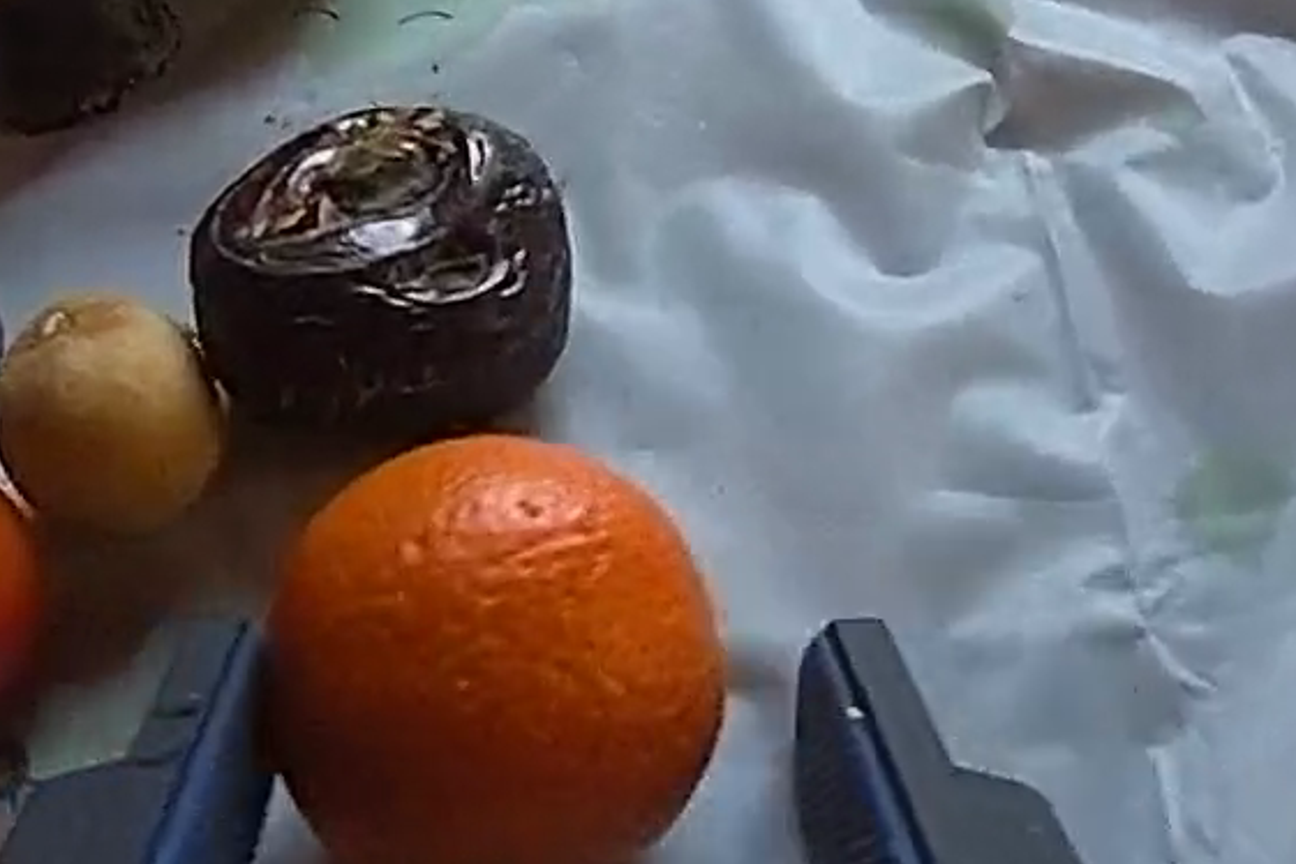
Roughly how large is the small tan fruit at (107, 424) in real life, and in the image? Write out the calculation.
Physical size ≈ 2.7 cm
Endpoints: (46, 307), (163, 531)
Size in pixels = sqrt((163 - 46)^2 + (531 - 307)^2) = 253 px
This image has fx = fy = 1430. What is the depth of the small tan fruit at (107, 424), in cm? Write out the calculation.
Distance from the camera = focal length * physical size / size in pixels = 1430 * 2.7 / 253 = 15.3 cm
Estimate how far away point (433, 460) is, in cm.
11.3
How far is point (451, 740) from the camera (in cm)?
9.9
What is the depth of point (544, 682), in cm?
9.9
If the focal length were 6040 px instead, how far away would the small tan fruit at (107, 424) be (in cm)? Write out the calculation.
Distance from the camera = focal length * physical size / size in pixels = 6040 * 2.7 / 253 = 64.5 cm
